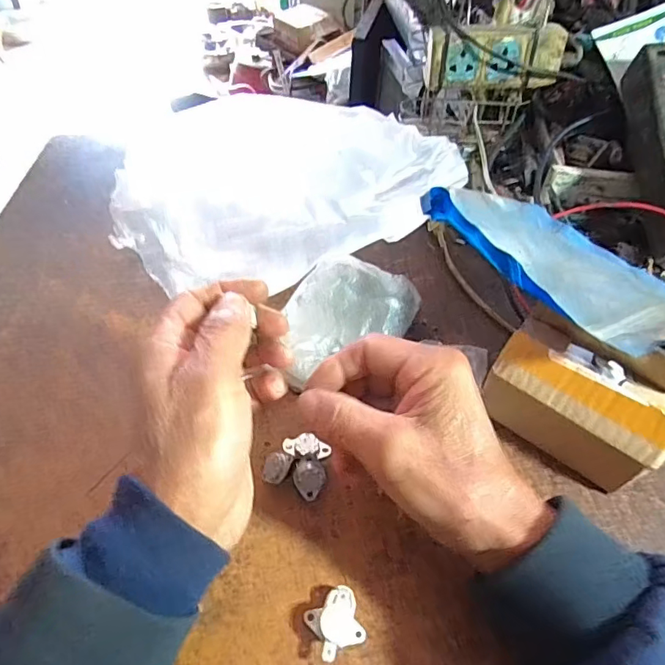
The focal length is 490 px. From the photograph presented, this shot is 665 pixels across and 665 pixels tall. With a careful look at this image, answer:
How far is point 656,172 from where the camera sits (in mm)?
451

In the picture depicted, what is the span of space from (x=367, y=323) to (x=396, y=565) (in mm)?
173

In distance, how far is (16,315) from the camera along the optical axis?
392 mm

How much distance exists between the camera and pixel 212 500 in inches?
8.10

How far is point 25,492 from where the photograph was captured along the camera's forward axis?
301 millimetres

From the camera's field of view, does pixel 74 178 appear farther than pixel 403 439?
Yes

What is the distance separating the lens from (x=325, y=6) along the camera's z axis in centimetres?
246.3

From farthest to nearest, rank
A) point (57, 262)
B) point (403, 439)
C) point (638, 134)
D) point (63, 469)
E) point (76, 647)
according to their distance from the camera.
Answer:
point (638, 134) > point (57, 262) > point (63, 469) > point (403, 439) > point (76, 647)

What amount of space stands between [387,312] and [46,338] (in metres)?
0.267

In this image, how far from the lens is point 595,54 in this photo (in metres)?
0.535

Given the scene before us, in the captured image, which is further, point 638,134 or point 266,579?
point 638,134

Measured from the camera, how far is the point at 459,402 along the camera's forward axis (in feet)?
0.784

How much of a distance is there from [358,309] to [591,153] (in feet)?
1.141

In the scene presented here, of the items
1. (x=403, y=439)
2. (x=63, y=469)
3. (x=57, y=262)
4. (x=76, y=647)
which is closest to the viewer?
(x=76, y=647)

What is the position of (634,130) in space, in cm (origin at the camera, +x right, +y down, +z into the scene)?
(30.1, -20.1, 48.4)

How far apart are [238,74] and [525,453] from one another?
8.525 feet

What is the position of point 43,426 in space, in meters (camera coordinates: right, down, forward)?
(-0.196, 0.064, 0.330)

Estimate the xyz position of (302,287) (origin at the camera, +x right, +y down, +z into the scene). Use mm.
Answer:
(-25, -36, 395)

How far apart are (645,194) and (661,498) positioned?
298mm

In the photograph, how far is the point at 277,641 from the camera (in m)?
0.257

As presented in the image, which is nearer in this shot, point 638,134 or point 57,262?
point 57,262

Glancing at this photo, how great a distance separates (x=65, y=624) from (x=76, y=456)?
15.7 centimetres

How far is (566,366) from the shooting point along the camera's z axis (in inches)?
12.08
